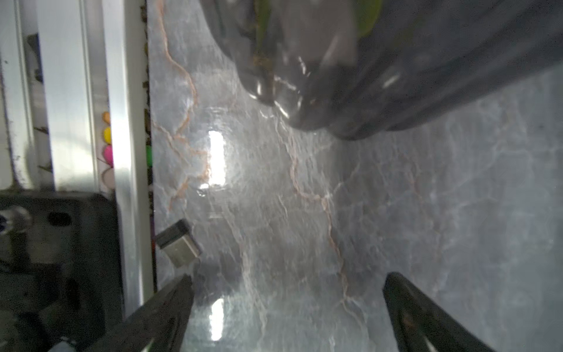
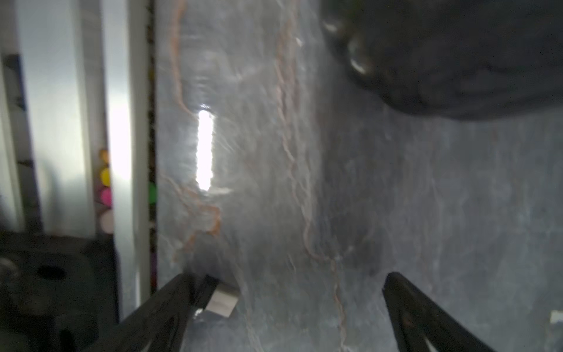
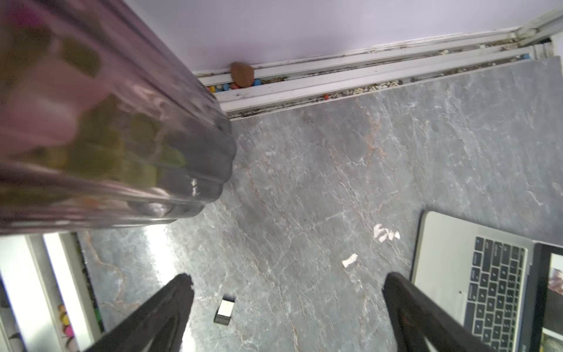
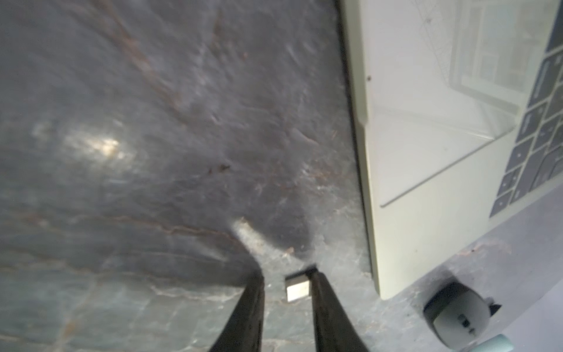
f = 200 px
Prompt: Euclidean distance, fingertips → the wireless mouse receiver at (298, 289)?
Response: 2.0 centimeters.

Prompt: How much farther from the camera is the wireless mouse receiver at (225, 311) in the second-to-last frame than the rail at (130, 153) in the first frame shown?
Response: 8.8 centimeters.

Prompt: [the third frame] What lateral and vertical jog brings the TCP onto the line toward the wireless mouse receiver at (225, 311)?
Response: Left 5.5 centimeters, down 10.3 centimeters.

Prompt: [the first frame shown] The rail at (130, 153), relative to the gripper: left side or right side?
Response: Left.

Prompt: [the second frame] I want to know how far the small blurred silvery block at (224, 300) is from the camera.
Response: 9.9 centimeters.

